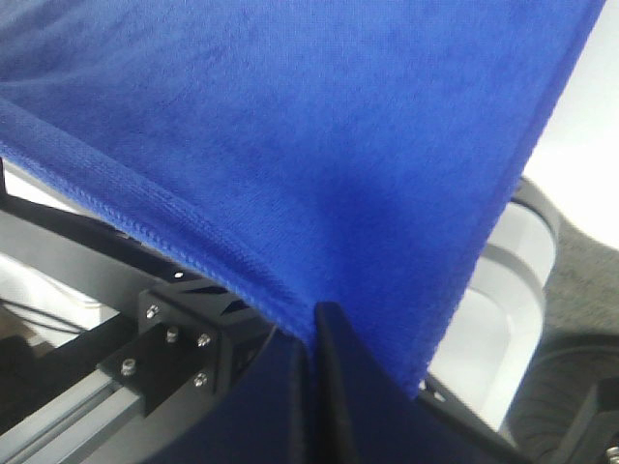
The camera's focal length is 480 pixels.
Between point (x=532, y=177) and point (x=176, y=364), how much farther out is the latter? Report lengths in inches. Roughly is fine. 4 inches.
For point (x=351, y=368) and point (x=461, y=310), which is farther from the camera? Point (x=461, y=310).
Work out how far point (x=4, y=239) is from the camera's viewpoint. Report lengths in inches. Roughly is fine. 19 inches.
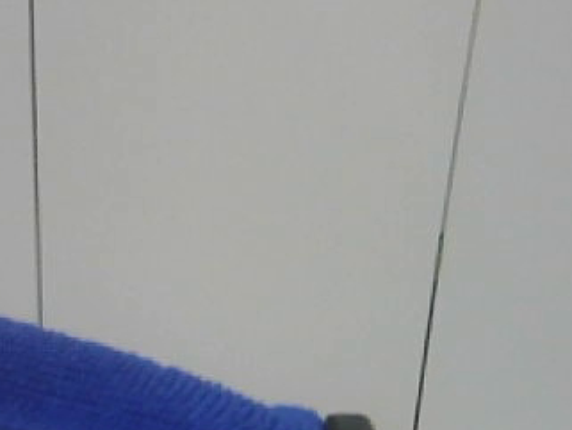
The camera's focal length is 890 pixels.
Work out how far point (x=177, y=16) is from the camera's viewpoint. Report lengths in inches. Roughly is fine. 28 inches.
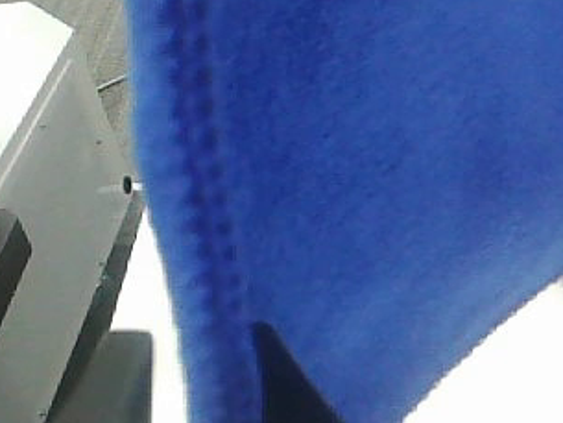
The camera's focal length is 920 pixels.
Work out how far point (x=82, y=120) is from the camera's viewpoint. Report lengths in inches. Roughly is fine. 55 inches.
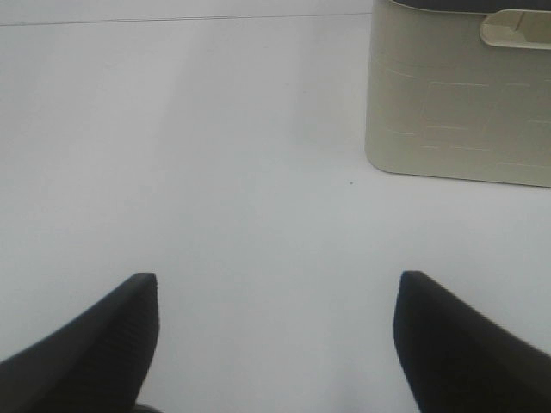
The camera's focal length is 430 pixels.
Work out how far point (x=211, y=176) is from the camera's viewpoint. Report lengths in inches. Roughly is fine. 19 inches.
